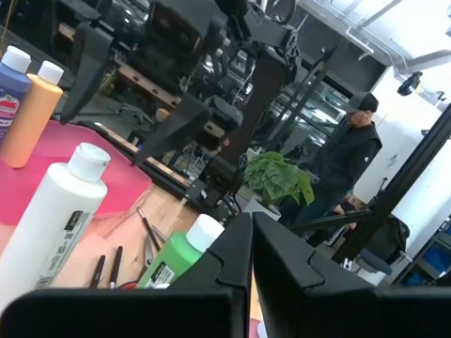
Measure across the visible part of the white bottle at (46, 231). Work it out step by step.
Actual size ≈ 4.8 cm
Endpoints: (21, 217), (74, 247)
Size in pixels = sqrt((74 - 21)^2 + (247 - 217)^2) = 61 px
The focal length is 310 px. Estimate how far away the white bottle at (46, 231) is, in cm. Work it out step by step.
Depth = focal length * actual size / size in pixels = 310 * 4.8 / 61 = 24.4 cm
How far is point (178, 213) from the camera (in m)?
0.681
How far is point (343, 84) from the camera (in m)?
4.546
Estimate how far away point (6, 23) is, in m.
3.972
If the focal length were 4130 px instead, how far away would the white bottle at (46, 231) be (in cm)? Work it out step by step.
Depth = focal length * actual size / size in pixels = 4130 * 4.8 / 61 = 325.0 cm
